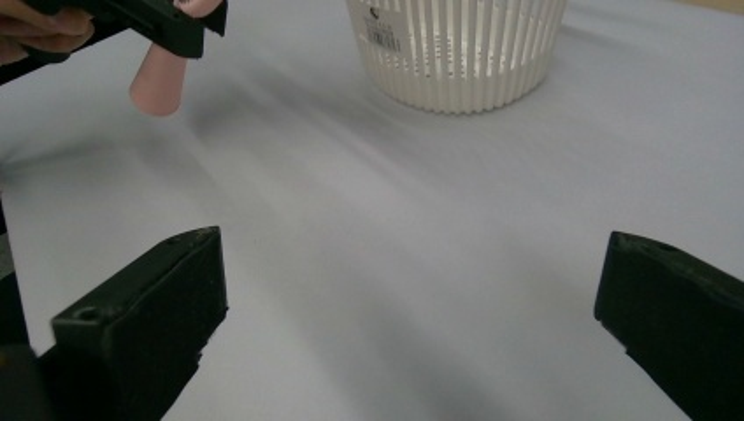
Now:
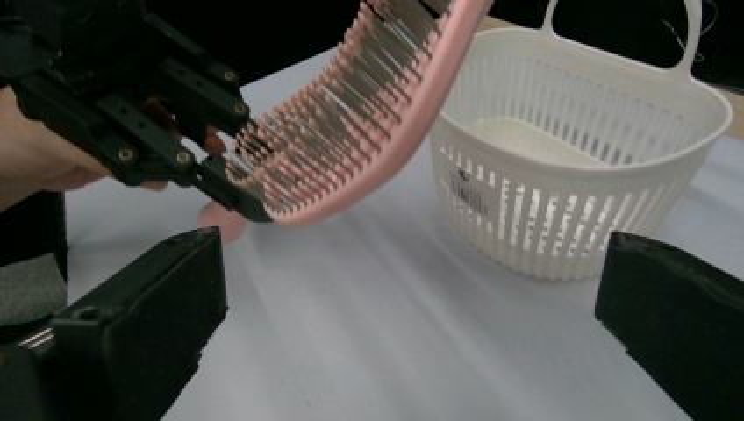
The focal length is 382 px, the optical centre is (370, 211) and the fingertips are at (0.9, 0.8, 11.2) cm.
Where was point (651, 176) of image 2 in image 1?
out of view
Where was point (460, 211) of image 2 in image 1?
[379, 60]
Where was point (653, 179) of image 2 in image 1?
out of view
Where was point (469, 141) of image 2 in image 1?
out of view
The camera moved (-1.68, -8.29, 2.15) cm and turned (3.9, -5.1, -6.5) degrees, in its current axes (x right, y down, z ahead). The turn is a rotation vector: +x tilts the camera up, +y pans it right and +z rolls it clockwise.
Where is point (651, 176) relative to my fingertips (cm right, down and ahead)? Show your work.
Match in image 1: out of view, so can't triangulate
Depth ≈ 16.6 cm
Right of the camera ≈ 12.4 cm
Down from the camera ≈ -1.6 cm
From the fingertips = (right, down, depth) - fingertips = (12.4, -1.6, 16.6) - (0.9, 0.8, 11.2) = (11.5, -2.4, 5.4) cm
Between the fingers? no
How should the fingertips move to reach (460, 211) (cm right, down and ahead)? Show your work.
Match in image 1: (379, 60)
Lens distortion: small
Without the rotation = (379, 60) rotated by (-3.9, 5.1, 6.5) degrees = (428, 92)
Shift in y = 92 - 211 = -119 px
Pixels from centre = 92 - 211 = -119 px
Depth = (focal length * move down - pixels from centre * move ahead) / shift = (382 * (-8.29) - (-119) * 2.15) / (-119) = (-3166.78 - (-255.85)) / (-119) = -2910.93 / (-119) = 24.5 cm
Right of the camera = (x - centre x) * depth / focal length = (460 - 370) * 24.5 / 382 = 5.8 cm
Down from the camera = (y - centre y) * depth / focal length = (211 - 211) * 24.5 / 382 = 0.0 cm
From the fingertips = (right, down, depth) - fingertips = (5.8, 0.0, 24.5) - (0.9, 0.8, 11.2) = (4.9, -0.8, 13.3) cm
Between the fingers? no
